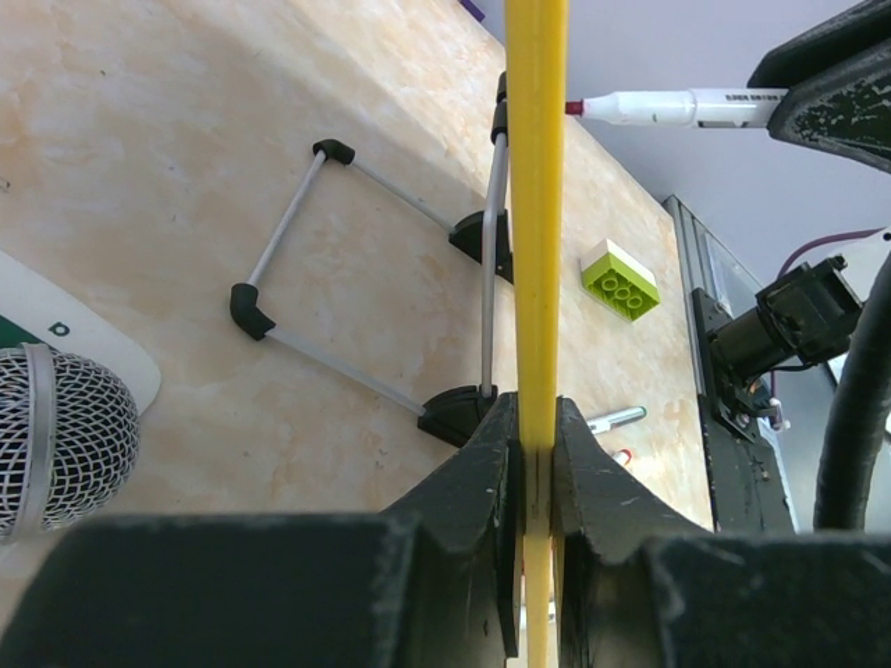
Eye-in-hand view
How far is the microphone from my fingertips? Answer: 11.7 cm.
how far do I still have to push forward to be even with the marker at (707, 107) Answer: 6.8 cm ahead.
Is the marker at (707, 107) to the gripper's left or to its right? Answer: right
